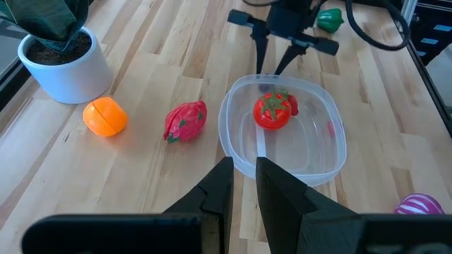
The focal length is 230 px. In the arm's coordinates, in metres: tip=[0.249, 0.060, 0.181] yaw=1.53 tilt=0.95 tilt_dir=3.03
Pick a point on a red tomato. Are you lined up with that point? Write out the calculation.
Red tomato: at (272, 111)
Going straight down, the gripper lands at: (220, 238)
Offset right in the image: about 0.070 m
Offset up in the image: about 0.167 m
Image right, in the arm's axes = (cos(yaw), sin(yaw)) = (cos(1.53), sin(1.53)) = (0.041, 0.999)
Image up, in the arm's axes = (-sin(yaw), cos(yaw)) = (-0.999, 0.041)
Move = offset right * image right + offset up * image up = 0.070 * (0.041, 0.999) + 0.167 * (-0.999, 0.041) = (-0.164, 0.077) m
New position = tip + move = (0.249, 0.060) + (-0.164, 0.077) = (0.085, 0.137) m
Distance to move = sqrt((-0.164)^2 + 0.077^2) = 0.181 m
Lined up (within 0.02 m)? 0.181 >= 0.02, so no
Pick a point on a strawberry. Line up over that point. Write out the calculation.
Strawberry: at (292, 106)
Going straight down, the gripper lands at: (220, 238)
Offset right in the image: about 0.105 m
Offset up in the image: about 0.183 m
Image right, in the arm's axes = (cos(yaw), sin(yaw)) = (cos(1.53), sin(1.53)) = (0.041, 0.999)
Image up, in the arm's axes = (-sin(yaw), cos(yaw)) = (-0.999, 0.041)
Move = offset right * image right + offset up * image up = 0.105 * (0.041, 0.999) + 0.183 * (-0.999, 0.041) = (-0.179, 0.112) m
New position = tip + move = (0.249, 0.060) + (-0.179, 0.112) = (0.070, 0.172) m
Distance to move = sqrt((-0.179)^2 + 0.112^2) = 0.211 m
Already lined up (within 0.02 m)? 0.211 >= 0.02, so no
